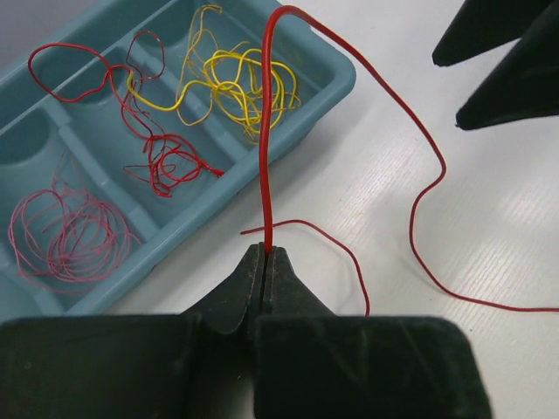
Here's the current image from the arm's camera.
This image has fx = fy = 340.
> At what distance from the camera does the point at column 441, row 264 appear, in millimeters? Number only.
347
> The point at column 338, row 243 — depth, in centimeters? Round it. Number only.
37
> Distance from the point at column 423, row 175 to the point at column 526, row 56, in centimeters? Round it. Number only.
24
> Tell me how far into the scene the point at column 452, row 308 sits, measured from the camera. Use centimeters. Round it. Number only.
33
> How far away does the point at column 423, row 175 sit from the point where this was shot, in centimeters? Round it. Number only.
38
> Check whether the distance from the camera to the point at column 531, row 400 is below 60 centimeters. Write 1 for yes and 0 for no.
1
